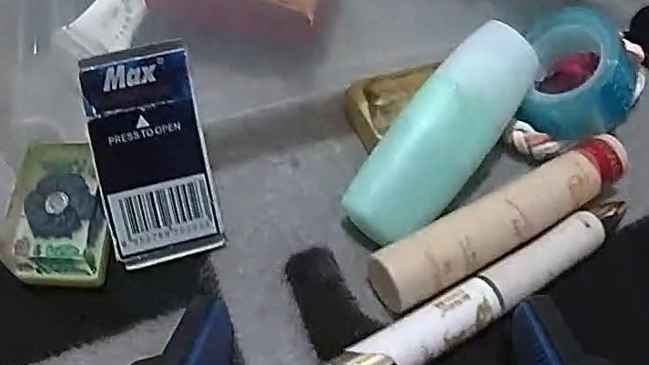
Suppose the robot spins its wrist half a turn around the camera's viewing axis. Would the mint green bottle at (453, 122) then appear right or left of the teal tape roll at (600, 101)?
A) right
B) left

A

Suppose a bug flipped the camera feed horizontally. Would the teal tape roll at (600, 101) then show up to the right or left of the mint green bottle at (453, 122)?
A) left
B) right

A

